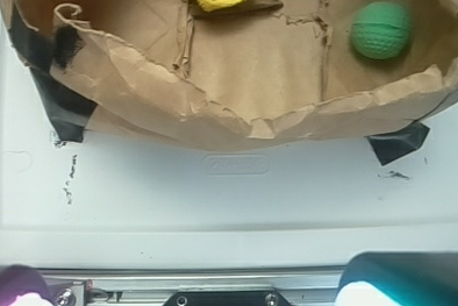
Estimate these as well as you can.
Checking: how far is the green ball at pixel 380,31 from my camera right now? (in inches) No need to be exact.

10

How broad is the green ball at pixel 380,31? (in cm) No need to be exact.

4

